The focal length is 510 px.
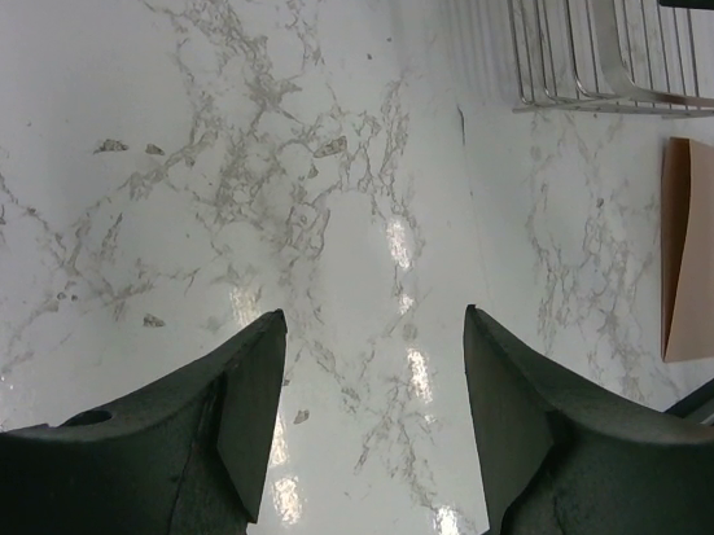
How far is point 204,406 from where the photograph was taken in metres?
0.08

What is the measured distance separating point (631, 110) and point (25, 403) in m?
0.54

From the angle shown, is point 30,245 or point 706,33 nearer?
point 30,245

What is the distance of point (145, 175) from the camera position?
26.8 centimetres

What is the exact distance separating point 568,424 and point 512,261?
35.1 cm

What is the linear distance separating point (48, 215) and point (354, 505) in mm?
245

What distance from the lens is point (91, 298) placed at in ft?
0.84

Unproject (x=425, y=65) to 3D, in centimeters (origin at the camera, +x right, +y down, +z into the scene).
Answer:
(5.0, -14.7, 36.4)

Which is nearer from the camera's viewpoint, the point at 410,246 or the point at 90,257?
the point at 90,257

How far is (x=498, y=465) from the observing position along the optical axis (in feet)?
0.34

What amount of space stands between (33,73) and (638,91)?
1.107ft

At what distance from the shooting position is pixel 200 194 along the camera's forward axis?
28.2 cm

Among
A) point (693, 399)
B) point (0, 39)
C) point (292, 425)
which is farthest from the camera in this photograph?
point (693, 399)

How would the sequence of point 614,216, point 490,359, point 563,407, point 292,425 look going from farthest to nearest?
point 614,216 > point 292,425 > point 490,359 > point 563,407

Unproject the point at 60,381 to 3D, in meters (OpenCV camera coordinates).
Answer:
(-0.142, 0.055, 0.248)

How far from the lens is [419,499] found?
13.96 inches

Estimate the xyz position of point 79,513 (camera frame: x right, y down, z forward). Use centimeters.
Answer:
(-3.0, 2.6, 5.6)

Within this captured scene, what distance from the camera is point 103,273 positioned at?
0.26 m

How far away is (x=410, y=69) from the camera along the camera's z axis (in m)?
0.36

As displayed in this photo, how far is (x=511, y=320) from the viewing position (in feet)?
1.32

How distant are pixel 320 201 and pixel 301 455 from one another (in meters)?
0.16

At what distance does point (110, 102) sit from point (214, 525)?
0.24m

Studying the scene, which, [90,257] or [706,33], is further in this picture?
[706,33]
